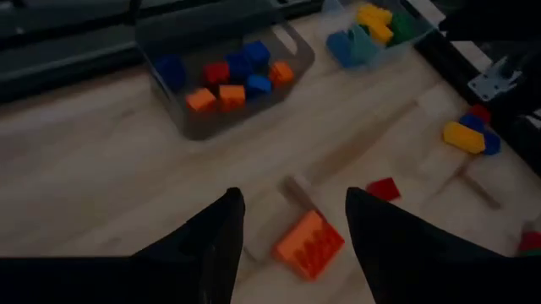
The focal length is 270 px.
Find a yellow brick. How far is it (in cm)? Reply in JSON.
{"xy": [461, 136], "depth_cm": 46.3}
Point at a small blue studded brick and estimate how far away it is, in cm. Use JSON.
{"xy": [258, 84], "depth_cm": 37.1}
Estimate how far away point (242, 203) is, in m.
0.099
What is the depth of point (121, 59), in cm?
35.8
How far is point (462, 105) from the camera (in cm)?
53.0
